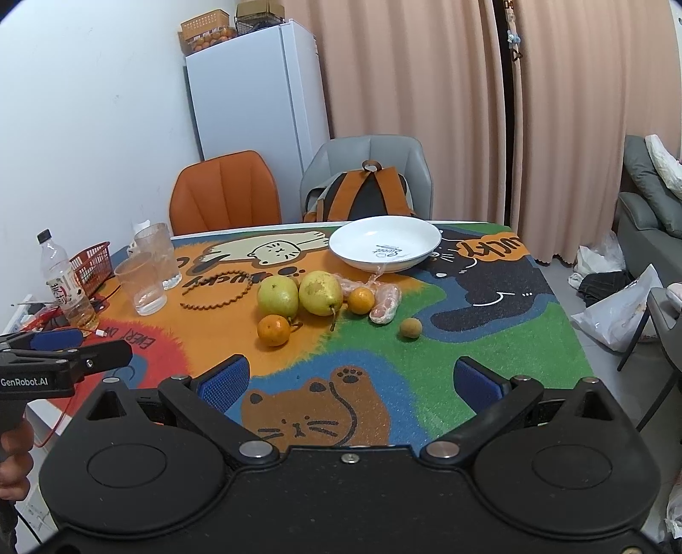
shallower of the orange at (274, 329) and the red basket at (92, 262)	The orange
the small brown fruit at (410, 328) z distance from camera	39cm
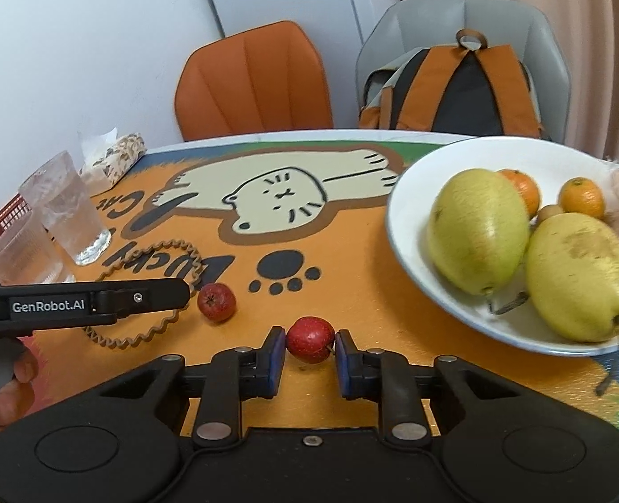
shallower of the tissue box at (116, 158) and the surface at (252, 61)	The tissue box at (116, 158)
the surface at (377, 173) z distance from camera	31cm
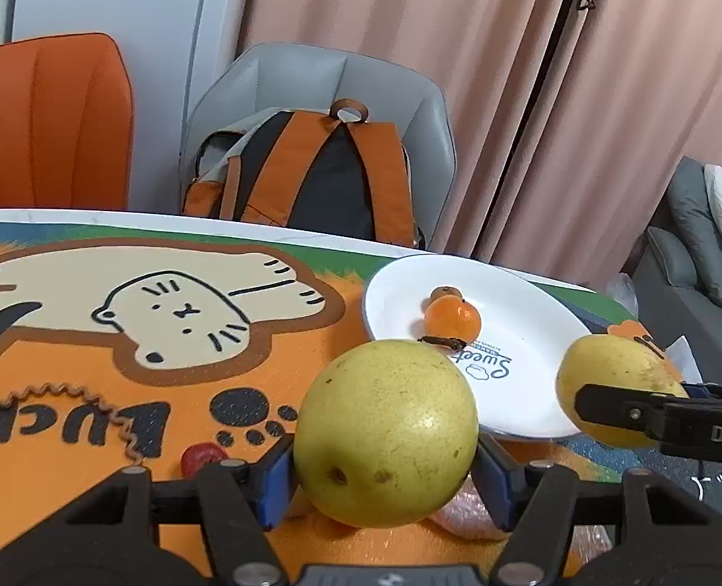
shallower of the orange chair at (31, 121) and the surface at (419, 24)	The orange chair at (31, 121)
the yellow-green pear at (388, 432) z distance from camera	11cm
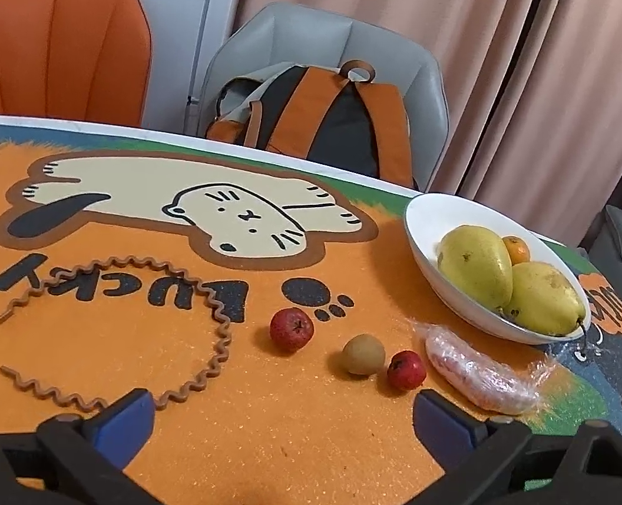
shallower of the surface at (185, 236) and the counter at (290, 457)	The counter at (290, 457)
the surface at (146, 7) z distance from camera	86cm
